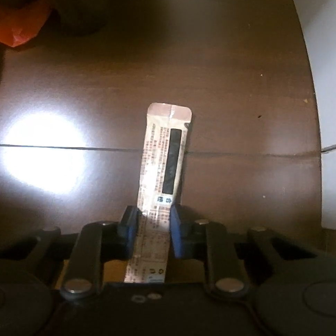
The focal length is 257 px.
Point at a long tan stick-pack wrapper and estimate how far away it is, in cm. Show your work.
Pixel: (164, 157)
Opposite edges: (138, 191), (176, 197)
Size in pixels = √((176 - 138)² + (197 - 191)²) = 38 px
Real size ≈ 2.5 cm
Distance = focal length × real size / size in pixels = 257 × 2.5 / 38 = 16.9 cm
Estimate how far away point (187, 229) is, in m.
0.099
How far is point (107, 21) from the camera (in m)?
0.199
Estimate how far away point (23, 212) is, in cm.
17.7
